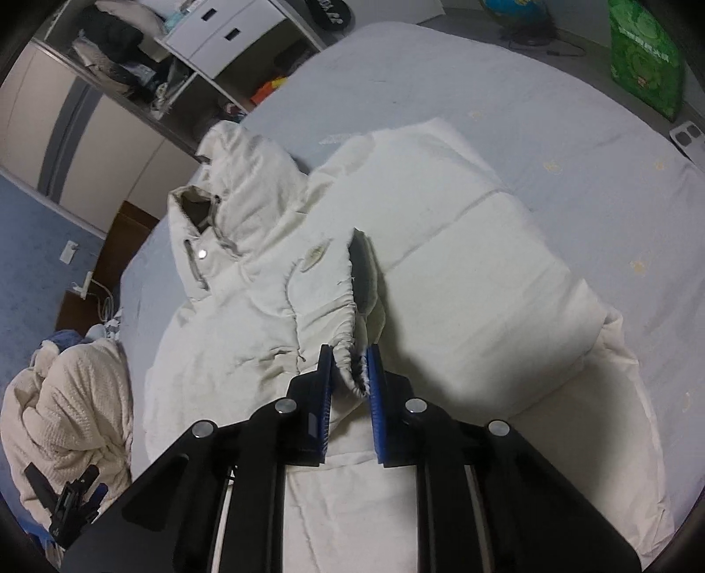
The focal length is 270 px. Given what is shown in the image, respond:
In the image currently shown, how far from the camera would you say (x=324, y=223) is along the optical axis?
0.828ft

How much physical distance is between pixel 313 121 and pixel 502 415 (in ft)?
1.67

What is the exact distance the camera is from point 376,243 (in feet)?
0.64

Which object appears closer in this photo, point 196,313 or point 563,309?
point 563,309

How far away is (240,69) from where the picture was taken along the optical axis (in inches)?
50.13

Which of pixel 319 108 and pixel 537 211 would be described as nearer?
pixel 537 211

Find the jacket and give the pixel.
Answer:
(440,265)

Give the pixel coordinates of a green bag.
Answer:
(643, 57)

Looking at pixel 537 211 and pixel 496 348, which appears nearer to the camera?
pixel 496 348

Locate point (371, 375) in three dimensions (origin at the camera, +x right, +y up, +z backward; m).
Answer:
(0.007, -0.031, -0.094)

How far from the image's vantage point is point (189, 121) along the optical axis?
1310 millimetres

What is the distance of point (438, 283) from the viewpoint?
0.16m

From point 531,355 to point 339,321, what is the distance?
0.11 meters

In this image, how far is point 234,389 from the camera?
0.24 m

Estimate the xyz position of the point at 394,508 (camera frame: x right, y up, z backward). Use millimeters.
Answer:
(28, -141, -130)

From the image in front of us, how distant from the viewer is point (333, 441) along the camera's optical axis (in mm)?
171

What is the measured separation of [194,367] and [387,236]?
0.30 metres

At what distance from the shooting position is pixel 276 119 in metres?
0.54

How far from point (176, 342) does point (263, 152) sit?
311 millimetres
